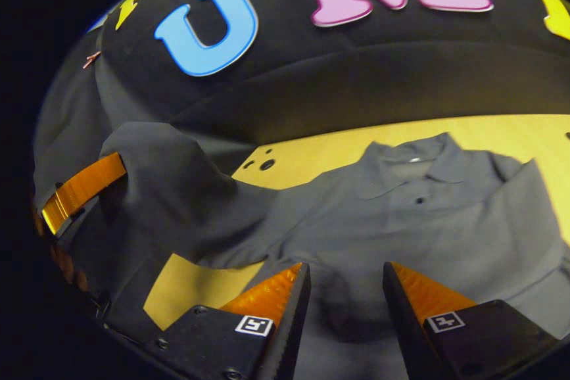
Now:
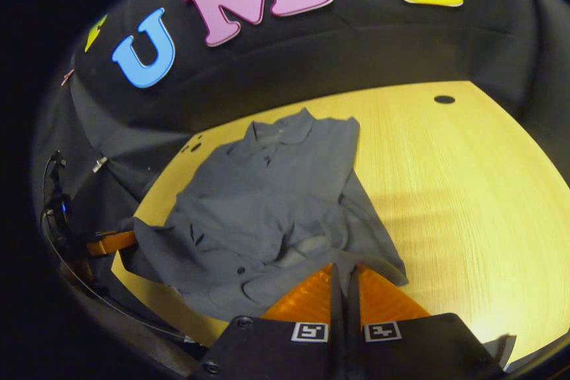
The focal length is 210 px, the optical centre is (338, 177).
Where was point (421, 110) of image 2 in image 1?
[563, 149]
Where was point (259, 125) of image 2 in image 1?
[382, 147]
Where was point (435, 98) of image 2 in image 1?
[565, 135]
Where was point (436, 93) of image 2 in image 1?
[564, 129]
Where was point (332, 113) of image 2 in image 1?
[475, 142]
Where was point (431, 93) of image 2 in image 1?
[560, 128]
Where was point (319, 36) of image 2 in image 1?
[468, 44]
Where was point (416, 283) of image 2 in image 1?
out of view
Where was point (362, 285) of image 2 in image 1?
on the gripper
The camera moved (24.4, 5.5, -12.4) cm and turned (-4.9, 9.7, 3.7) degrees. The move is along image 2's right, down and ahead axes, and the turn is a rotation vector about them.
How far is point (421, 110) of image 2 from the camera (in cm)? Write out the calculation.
Match in image 1: (563, 149)
Lens distortion: too large to triangulate
Depth by eye ≈ 44.8 cm
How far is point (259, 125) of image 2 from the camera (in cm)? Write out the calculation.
Match in image 1: (382, 147)
Lens distortion: too large to triangulate
Depth by eye ≈ 56.0 cm
